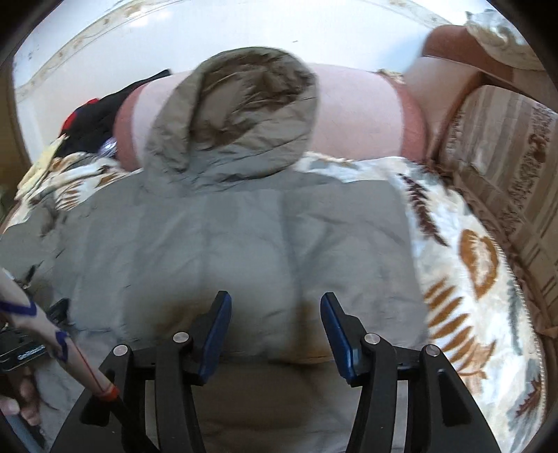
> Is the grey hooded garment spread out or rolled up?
The grey hooded garment is spread out.
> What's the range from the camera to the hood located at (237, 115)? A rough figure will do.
34 centimeters
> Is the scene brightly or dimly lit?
The scene is brightly lit.
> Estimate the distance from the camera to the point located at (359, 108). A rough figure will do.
37 centimeters
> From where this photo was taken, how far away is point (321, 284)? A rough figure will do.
16 centimeters
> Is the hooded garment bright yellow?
No, the hooded garment is grey.
